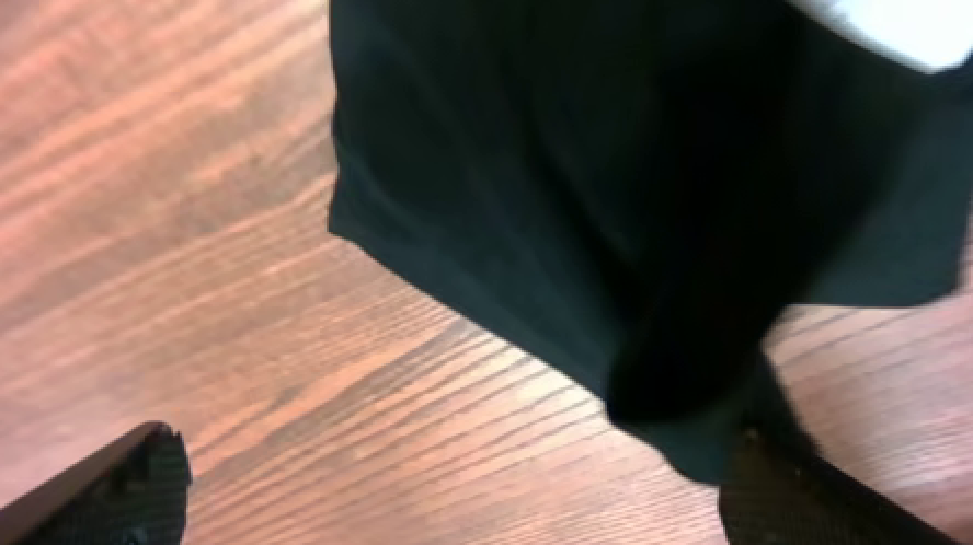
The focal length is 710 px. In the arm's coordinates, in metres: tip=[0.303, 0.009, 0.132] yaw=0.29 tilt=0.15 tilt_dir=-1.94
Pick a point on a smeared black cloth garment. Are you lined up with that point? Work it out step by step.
Smeared black cloth garment: at (643, 165)
Going straight down, the gripper lands at: (499, 83)
Gap right in the image ≈ 0.044 m
Gap up in the image ≈ -0.023 m
Image right, in the arm's axes = (cos(yaw), sin(yaw)) = (cos(0.29), sin(0.29)) = (0.958, 0.286)
Image up, in the arm's axes = (-sin(yaw), cos(yaw)) = (-0.286, 0.958)
Move = gap right × image right + gap up × image up = 0.044 × (0.958, 0.286) + (-0.023) × (-0.286, 0.958) = (0.049, -0.009) m
Target = tip + move = (0.303, 0.009) + (0.049, -0.009) = (0.352, 0.000) m
Distance to move = √(0.049² + (-0.009)²) = 0.050 m
Lined up (within 0.02 m)? 0.050 ≥ 0.02, so no
